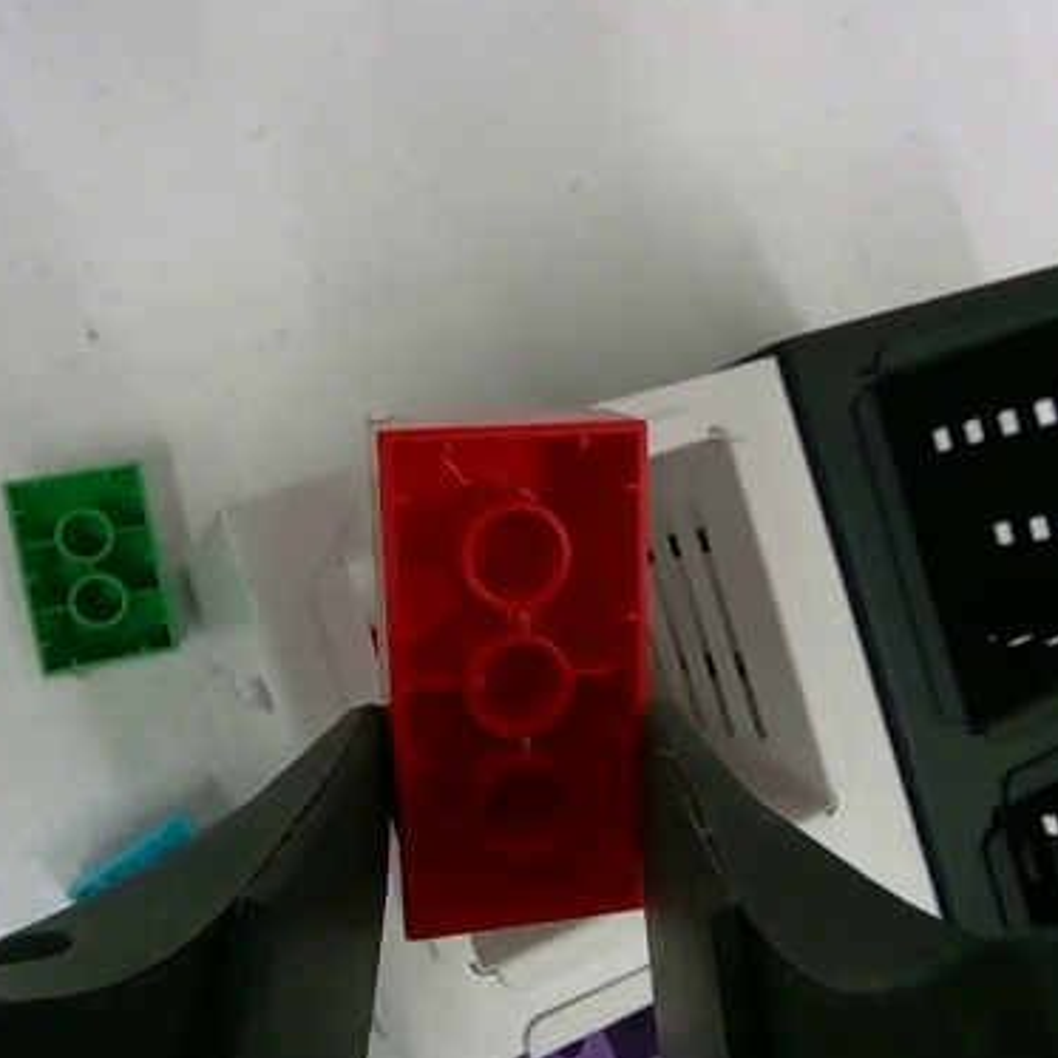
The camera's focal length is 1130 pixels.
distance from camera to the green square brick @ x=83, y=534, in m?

0.273 m or so.

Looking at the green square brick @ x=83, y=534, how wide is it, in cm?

Just about 3.1 cm.

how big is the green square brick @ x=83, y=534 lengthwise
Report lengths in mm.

My estimate is 46 mm.

